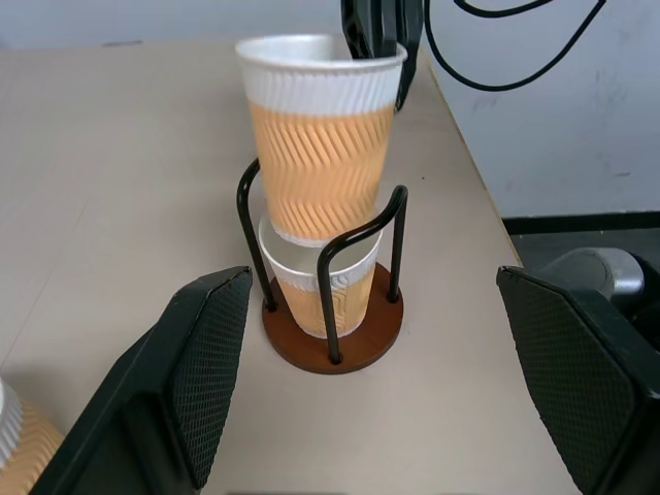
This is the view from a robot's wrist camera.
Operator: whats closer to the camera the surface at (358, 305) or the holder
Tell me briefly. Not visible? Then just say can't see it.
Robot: The holder, by the look of it.
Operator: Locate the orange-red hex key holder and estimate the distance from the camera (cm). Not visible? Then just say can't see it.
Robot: can't see it
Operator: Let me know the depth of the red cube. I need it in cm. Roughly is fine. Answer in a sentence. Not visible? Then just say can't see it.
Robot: can't see it
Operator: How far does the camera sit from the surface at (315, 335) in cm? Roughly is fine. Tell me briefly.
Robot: 29 cm.
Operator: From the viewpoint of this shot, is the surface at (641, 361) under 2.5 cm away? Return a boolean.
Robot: false
